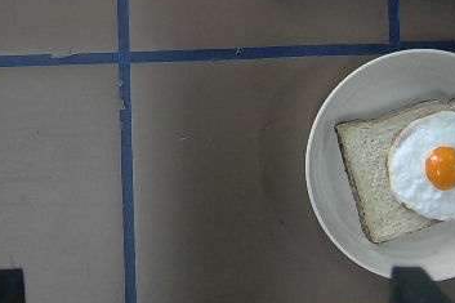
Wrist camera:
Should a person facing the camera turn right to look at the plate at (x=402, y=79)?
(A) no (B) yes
(A)
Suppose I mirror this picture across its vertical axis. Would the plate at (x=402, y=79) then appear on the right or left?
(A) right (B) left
(B)
